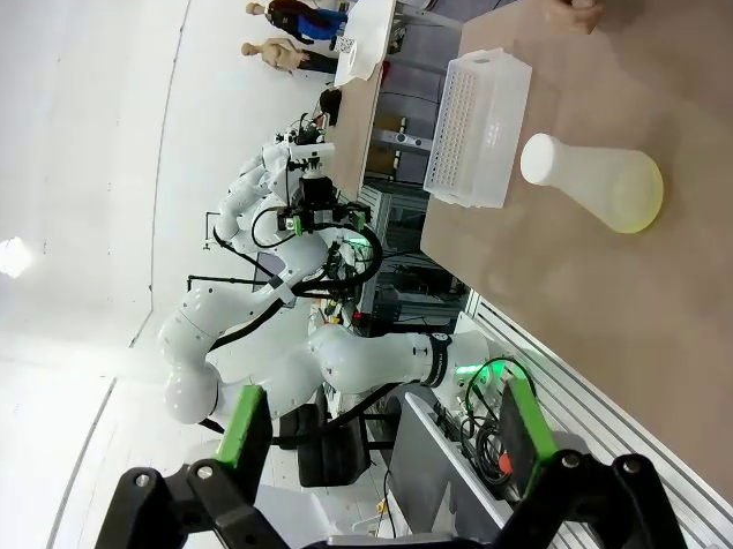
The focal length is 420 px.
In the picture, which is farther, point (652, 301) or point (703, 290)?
point (652, 301)

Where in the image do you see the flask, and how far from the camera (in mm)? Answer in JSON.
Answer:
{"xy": [591, 175], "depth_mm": 367}

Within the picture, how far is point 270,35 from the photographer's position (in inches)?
161.50

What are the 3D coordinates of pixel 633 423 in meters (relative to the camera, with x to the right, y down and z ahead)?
(0.413, 0.230, 0.525)

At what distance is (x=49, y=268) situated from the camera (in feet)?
13.21

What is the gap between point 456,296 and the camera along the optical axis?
2.43m

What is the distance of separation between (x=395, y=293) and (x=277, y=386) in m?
1.62

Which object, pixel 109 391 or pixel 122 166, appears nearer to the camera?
pixel 109 391

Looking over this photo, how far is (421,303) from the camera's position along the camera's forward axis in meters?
2.30

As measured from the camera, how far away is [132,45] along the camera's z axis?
3650mm

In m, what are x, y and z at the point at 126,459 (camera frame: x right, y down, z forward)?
(-1.710, 1.310, 2.420)

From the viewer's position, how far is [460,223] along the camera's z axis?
863mm

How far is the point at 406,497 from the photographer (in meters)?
1.12

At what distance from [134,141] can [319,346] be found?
4.33m

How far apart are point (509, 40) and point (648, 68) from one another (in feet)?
1.21

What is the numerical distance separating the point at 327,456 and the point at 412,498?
66.46 inches

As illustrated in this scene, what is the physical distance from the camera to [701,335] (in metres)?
0.33

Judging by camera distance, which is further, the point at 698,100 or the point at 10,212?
the point at 10,212
